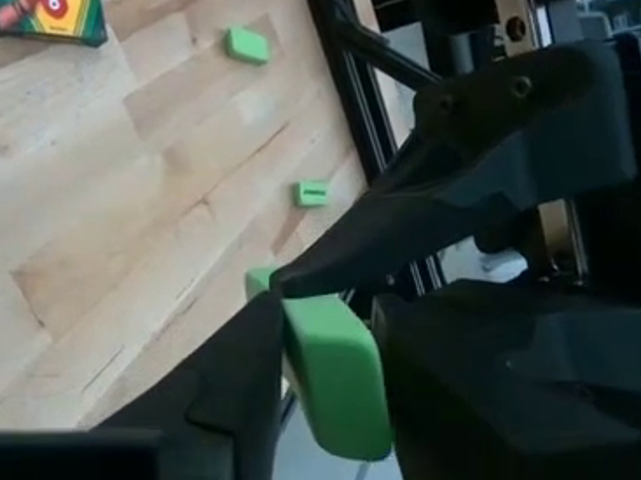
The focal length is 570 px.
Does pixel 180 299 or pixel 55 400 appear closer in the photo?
pixel 55 400

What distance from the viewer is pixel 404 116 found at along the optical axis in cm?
75.5

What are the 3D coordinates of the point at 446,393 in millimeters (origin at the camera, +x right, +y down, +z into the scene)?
(16, 19, 74)

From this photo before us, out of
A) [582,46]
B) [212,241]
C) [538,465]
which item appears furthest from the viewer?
[212,241]

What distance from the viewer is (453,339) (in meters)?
0.086

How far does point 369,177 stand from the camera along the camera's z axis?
0.657 meters

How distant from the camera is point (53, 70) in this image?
0.972 feet

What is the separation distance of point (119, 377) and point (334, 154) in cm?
34.2

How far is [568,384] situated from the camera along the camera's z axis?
0.130 m

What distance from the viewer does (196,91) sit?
15.91 inches

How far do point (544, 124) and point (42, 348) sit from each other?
0.853 ft

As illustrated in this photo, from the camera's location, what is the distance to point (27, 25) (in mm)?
271

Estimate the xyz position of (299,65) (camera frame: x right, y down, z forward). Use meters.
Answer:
(-0.021, -0.169, 0.541)

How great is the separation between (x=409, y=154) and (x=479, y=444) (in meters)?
0.096

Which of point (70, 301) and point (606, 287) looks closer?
point (606, 287)

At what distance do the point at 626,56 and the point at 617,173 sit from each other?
0.030m

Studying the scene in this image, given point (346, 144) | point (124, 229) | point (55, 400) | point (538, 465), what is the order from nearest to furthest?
point (538, 465), point (55, 400), point (124, 229), point (346, 144)

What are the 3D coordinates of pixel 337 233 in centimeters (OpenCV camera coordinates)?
(0.3, -0.2, 12.1)

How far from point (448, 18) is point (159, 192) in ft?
0.814

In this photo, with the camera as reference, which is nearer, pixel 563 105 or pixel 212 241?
pixel 563 105

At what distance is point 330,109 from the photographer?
23.44 inches

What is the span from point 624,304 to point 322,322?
84 millimetres

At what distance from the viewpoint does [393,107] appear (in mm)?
718
